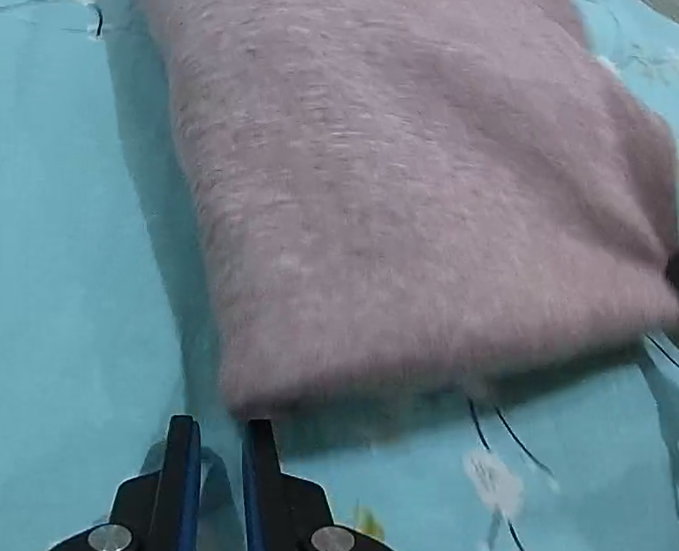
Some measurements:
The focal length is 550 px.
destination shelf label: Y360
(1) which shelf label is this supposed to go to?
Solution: Y360
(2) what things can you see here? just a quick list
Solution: pinkish fabric, patterned blue cloth, black gripper fingers
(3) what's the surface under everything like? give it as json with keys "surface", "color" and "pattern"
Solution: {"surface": "cloth", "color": "light blue", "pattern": "printed with dark lines and pale patches"}
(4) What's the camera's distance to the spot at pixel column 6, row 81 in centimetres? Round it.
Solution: 17 cm.
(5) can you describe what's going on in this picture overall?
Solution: a soft, dusty pink piece of fabric is spread over a light blue cloth with a printed pattern. a dark two-fingered gripper reaches in from the bottom edge, near the fabric's lower left corner, and a bit of something black shows at the right edge.
